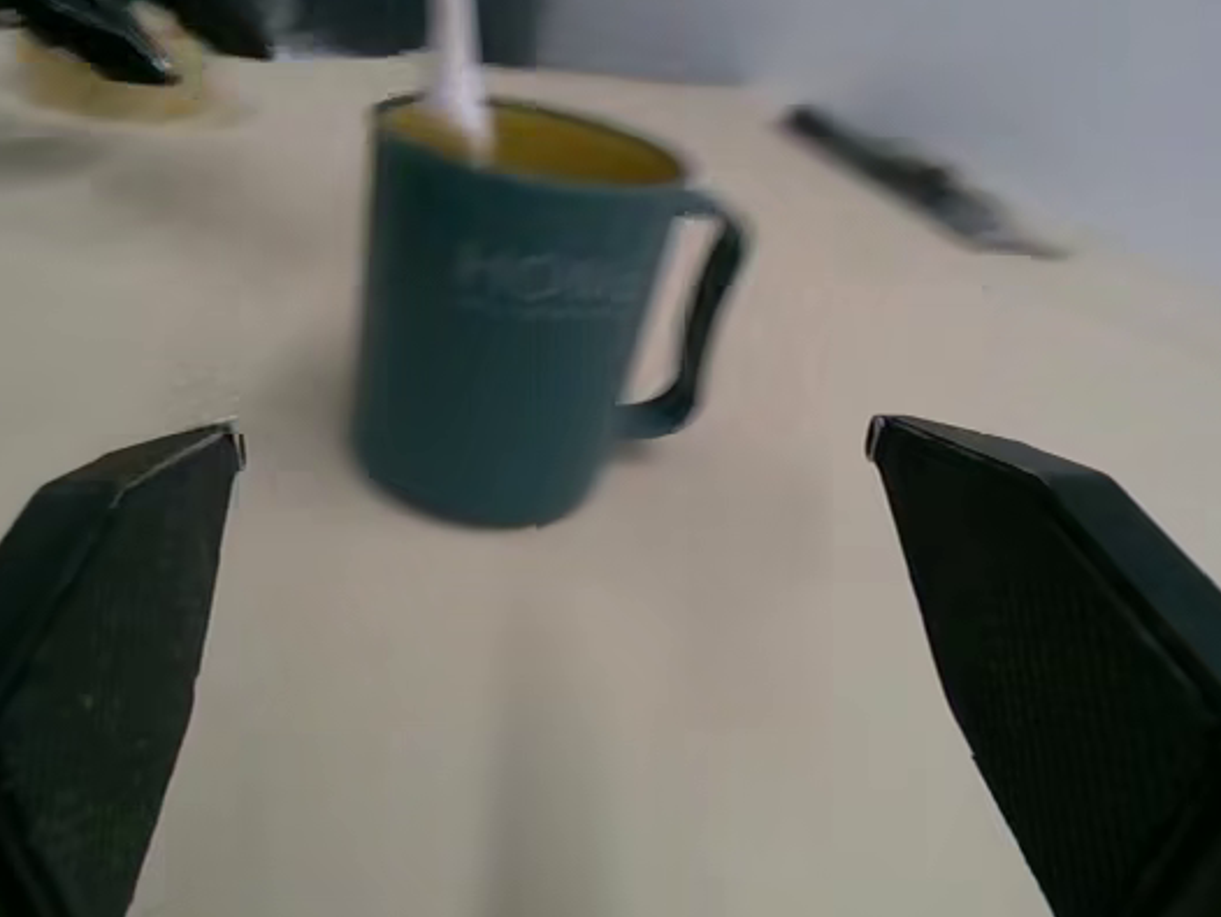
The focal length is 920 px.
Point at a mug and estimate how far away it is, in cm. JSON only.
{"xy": [502, 321], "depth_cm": 20.1}
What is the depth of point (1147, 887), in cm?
6.1
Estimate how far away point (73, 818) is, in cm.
6.2
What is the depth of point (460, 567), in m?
0.23
